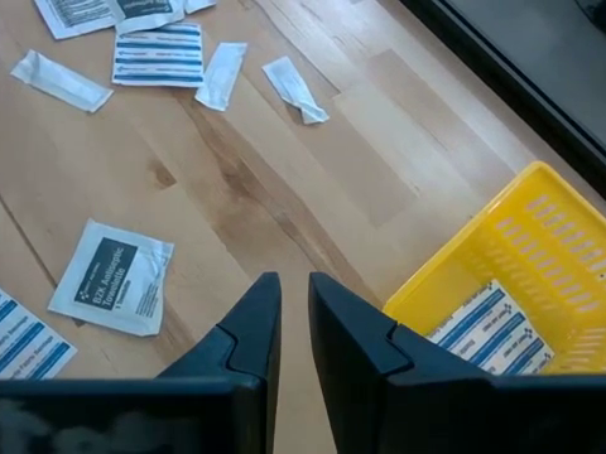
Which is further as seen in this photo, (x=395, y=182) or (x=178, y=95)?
(x=395, y=182)

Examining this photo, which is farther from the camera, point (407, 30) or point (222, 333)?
point (407, 30)

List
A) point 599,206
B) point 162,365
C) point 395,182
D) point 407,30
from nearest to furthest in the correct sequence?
point 162,365 < point 395,182 < point 599,206 < point 407,30

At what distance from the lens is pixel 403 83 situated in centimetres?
33.4

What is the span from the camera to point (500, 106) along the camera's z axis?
0.354 m

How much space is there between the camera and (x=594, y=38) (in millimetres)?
1495

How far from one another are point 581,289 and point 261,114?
232 mm

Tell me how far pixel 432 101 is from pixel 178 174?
0.210m

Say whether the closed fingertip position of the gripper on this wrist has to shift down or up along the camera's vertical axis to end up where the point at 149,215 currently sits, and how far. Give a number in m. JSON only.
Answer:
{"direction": "up", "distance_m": 0.025}

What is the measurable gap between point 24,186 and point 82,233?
44mm

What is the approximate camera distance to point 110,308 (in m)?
0.201

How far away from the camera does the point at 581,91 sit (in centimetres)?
135.9

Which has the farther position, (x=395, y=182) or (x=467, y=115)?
(x=467, y=115)

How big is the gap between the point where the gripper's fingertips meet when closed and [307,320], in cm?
12.5

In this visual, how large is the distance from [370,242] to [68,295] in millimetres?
175

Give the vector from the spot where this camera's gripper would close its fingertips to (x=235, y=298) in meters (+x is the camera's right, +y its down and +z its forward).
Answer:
(-0.038, 0.021, 0.113)

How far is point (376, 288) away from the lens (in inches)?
9.90

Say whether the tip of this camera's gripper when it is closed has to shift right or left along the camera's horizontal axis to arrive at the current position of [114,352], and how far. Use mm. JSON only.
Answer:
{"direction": "left", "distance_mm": 93}

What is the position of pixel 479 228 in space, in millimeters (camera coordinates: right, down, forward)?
(116, 1, 285)

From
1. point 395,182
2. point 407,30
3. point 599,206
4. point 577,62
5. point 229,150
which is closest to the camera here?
point 229,150

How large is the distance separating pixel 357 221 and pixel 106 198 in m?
0.153

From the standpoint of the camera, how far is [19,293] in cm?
19.2

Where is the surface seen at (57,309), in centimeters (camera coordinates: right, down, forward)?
(-12.2, 4.1, 19.4)

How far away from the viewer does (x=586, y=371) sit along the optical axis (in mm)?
251

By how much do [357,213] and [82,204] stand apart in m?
0.166

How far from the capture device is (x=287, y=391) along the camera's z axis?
21.1cm

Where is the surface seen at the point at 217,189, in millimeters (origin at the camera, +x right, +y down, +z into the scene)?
(-52, -23, 247)
